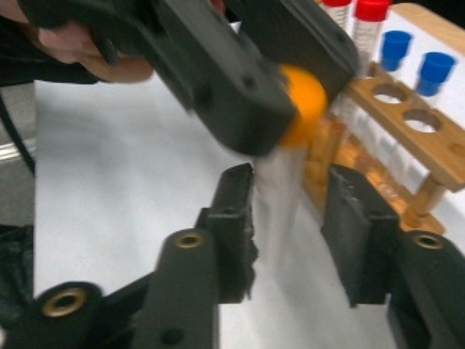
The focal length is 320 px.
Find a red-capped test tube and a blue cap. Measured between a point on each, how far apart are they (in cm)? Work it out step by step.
Red-capped test tube: pixel (371, 19), depth ≈ 19.3 cm
Blue cap: pixel (395, 39), depth ≈ 18.1 cm
Difference in the image plane ≈ 2.0 cm
Depth difference = 19.3 - 18.1 = 1.2 cm
Total distance = √(difference in the image plane² + depth difference²) = √(2.0² + 1.2²) = 2.3 cm
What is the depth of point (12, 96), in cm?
137.9
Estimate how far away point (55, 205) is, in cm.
25.1
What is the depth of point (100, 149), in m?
0.292
